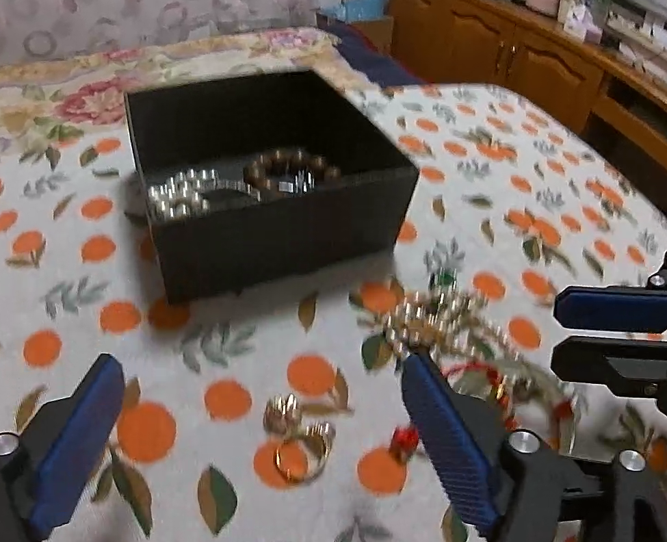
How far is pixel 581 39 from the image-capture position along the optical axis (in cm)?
110.4

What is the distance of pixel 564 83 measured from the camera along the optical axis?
46.23 inches

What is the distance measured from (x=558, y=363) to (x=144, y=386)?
0.16m

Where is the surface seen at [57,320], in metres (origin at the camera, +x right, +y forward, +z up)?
(-0.132, 0.171, -0.026)

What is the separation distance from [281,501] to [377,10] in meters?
2.03

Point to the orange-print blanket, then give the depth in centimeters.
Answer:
(142, 350), 17.2 centimeters

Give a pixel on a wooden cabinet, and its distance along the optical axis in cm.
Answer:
(525, 55), 125.8 cm

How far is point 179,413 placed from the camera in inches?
6.17

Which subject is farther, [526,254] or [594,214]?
[594,214]

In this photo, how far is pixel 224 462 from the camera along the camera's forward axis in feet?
0.48

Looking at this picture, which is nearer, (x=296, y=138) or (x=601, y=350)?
(x=601, y=350)

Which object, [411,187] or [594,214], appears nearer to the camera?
[411,187]

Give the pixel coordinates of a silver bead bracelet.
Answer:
(178, 194)

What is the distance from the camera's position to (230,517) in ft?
0.44

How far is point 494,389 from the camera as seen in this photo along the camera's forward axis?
0.598 ft

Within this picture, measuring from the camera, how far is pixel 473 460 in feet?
0.25

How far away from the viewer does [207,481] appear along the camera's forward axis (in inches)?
5.55

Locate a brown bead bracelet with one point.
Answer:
[291, 170]

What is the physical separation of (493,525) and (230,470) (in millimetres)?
112

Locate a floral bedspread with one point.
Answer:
[101, 89]

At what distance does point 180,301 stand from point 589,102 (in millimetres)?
1426

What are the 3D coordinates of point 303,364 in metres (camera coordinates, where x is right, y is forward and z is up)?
(-0.013, 0.183, -0.041)
